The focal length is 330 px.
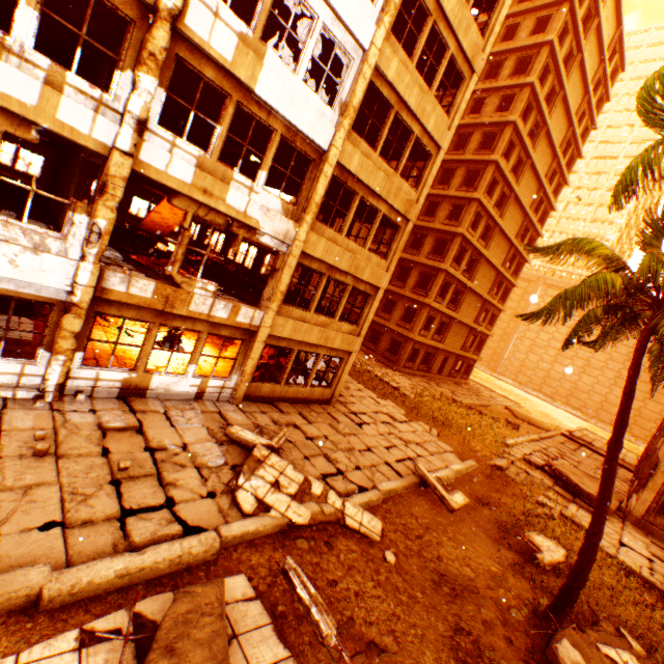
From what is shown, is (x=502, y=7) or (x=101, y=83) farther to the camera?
(x=502, y=7)

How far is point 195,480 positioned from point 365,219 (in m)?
12.7

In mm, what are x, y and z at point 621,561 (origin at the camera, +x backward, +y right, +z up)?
(-9352, 8168, -6473)

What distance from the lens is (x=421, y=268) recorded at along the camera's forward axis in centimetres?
2891

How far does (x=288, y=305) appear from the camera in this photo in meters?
11.6

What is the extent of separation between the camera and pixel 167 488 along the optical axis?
6.72 meters

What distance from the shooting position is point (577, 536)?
10.6m

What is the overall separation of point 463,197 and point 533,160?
335 inches

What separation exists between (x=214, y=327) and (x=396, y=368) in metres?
20.7

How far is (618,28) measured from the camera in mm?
30562

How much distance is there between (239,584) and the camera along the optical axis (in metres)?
5.31

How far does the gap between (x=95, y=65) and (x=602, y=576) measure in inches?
899

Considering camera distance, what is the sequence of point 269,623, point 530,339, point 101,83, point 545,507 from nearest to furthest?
point 269,623
point 101,83
point 545,507
point 530,339

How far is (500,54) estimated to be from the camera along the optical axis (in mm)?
27375

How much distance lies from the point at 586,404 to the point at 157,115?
207 feet

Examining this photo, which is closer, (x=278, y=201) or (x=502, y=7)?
(x=278, y=201)

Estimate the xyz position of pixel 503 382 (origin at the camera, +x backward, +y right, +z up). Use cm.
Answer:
(-4969, 2570, -753)

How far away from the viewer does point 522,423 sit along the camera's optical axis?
28188mm

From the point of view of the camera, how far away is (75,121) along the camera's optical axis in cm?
645

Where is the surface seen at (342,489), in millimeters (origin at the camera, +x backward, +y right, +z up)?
(-9078, 298, -4298)

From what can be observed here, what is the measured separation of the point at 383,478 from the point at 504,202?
92.9 feet

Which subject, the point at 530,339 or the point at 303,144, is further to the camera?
the point at 530,339

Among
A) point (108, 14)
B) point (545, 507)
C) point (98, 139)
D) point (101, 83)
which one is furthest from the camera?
point (545, 507)
